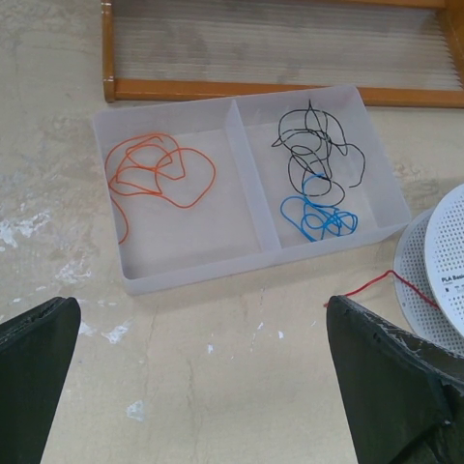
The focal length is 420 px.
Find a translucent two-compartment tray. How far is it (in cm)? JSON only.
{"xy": [229, 236], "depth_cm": 43.3}
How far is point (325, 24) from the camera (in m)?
0.566
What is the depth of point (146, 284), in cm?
38.0
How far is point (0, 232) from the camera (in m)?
0.396
